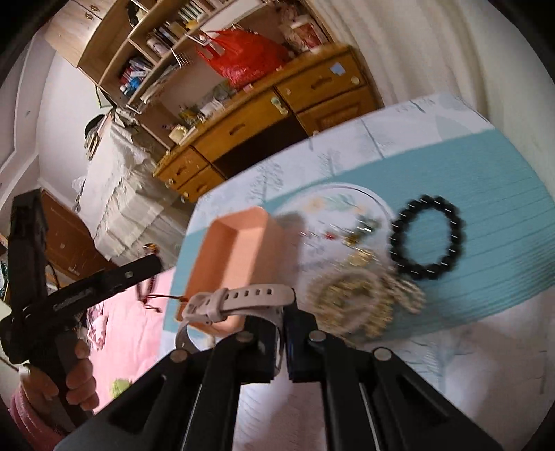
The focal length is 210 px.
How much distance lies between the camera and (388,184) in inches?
9.26

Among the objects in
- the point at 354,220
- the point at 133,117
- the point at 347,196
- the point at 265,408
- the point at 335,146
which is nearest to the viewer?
the point at 265,408

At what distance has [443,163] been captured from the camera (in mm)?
196

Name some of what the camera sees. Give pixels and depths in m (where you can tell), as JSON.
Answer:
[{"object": "pale pink watch", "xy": [242, 300], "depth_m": 0.098}, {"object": "tray", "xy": [239, 243], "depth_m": 0.342}, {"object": "black bead bracelet", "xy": [427, 238]}]

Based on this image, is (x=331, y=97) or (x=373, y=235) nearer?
(x=373, y=235)

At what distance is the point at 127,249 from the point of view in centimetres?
158.9

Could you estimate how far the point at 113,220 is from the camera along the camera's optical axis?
51.37 inches

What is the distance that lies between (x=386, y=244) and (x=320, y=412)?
18.4 centimetres

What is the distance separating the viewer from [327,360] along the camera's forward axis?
6.4cm

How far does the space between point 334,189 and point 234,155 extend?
897mm

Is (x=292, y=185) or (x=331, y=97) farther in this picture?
(x=331, y=97)

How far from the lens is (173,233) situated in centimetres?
134.8

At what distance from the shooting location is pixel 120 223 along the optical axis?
130.1 centimetres

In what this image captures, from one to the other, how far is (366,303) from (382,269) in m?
0.037

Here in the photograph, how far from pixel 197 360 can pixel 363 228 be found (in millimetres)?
213

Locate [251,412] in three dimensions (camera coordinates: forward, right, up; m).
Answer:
(0.183, -0.031, -0.199)

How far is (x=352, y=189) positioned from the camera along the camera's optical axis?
26.6 cm

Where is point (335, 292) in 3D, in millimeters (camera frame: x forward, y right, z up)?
(208, 58, -55)
